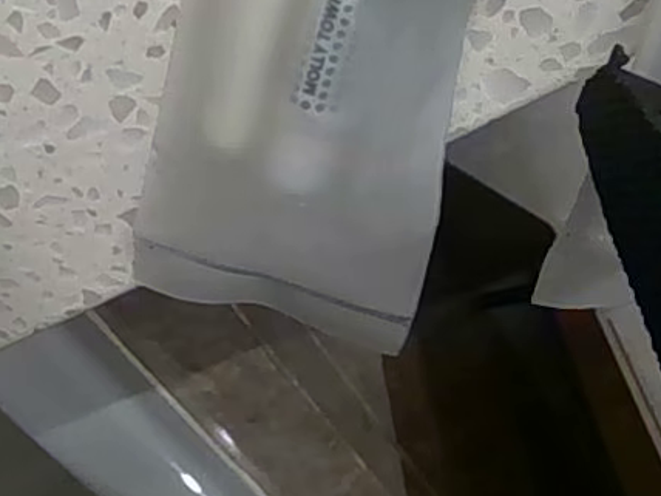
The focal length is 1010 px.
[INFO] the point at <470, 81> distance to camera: 14.1 cm
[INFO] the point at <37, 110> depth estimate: 13.6 cm
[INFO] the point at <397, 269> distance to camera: 14.5 cm
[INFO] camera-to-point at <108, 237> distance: 15.2 cm
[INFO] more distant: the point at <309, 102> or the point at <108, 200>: The point at <108, 200>
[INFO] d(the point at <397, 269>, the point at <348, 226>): 1.0 cm
